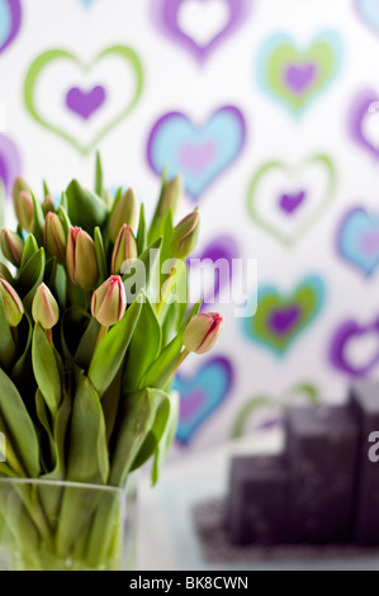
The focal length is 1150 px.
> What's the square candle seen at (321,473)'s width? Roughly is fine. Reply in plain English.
Something like 7 centimetres.
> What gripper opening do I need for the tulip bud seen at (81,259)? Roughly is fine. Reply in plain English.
Roughly 2 centimetres.
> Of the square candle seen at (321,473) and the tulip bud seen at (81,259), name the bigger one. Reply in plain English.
The square candle, at its longest.
